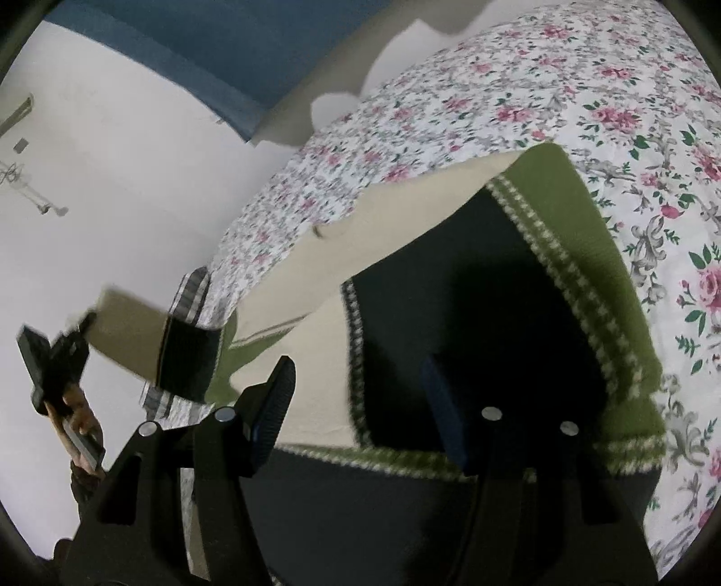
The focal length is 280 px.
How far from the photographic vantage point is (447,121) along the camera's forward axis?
0.27 meters

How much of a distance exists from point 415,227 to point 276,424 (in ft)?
0.57

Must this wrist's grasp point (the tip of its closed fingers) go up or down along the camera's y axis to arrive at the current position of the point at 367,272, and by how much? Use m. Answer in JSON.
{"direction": "up", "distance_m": 0.052}

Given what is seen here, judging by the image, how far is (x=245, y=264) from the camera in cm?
57.1

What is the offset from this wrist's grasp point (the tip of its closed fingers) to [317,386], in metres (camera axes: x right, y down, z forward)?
(-0.033, 0.032, 0.066)

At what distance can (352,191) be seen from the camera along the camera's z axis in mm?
355

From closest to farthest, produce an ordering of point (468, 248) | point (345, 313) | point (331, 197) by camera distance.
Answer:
point (468, 248), point (345, 313), point (331, 197)

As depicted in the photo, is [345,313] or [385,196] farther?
[385,196]

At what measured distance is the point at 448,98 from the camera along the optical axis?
29.3cm

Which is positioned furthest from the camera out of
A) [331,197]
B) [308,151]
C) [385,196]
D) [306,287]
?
[308,151]

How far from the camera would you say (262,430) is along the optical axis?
77 mm

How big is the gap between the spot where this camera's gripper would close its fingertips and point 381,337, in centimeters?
4.6

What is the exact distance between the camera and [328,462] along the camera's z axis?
0.518 feet

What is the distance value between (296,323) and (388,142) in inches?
10.73

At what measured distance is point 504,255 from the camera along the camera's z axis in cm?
13.2

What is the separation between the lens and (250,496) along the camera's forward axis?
193 millimetres

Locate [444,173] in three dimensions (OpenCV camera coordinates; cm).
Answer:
(6.9, -9.7, 20.6)

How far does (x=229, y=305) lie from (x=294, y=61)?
565 mm

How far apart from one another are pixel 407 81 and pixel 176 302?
34.18 inches

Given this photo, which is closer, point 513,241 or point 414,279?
point 513,241

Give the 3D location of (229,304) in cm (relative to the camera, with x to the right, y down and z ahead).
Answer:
(-26.9, 2.6, 52.7)

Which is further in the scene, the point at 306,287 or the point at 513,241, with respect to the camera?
the point at 306,287

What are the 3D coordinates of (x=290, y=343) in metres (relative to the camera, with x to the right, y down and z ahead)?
(-0.064, 0.046, 0.246)

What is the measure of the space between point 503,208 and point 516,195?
1.2cm

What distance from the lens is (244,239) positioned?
0.66 m

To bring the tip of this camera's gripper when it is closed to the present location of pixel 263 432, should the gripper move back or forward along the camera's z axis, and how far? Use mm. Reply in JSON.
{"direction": "back", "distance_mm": 52}

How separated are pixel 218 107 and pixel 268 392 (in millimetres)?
802
